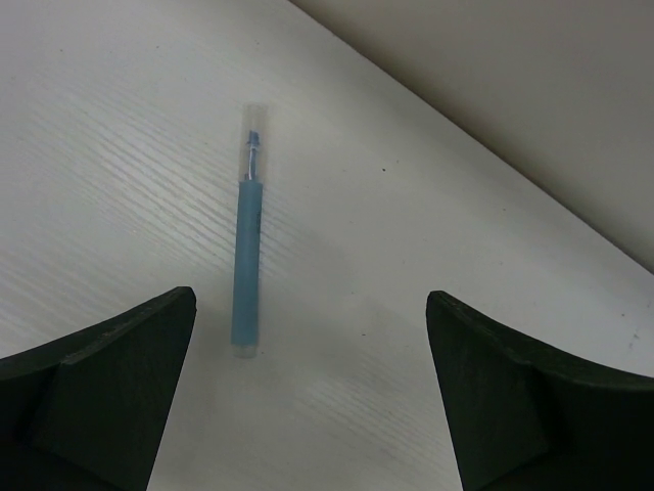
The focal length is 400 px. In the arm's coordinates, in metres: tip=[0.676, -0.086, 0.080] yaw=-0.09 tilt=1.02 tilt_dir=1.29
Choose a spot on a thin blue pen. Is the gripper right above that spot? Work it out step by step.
Thin blue pen: pixel (250, 188)
Spot straight below the gripper: (285, 296)
Error right in the image ≈ -0.018 m
Error up in the image ≈ 0.051 m
Image right, in the arm's axes = (cos(yaw), sin(yaw)) = (cos(-0.09), sin(-0.09)) = (0.996, -0.090)
Image up, in the arm's axes = (-sin(yaw), cos(yaw)) = (0.090, 0.996)
Move = error right × image right + error up × image up = -0.018 × (0.996, -0.090) + 0.051 × (0.090, 0.996) = (-0.013, 0.052) m
Goal = tip + move = (0.676, -0.086) + (-0.013, 0.052) = (0.663, -0.034) m
Distance to move = √((-0.013)² + 0.052²) = 0.054 m
Lined up (within 0.02 m)? 0.054 ≥ 0.02, so no
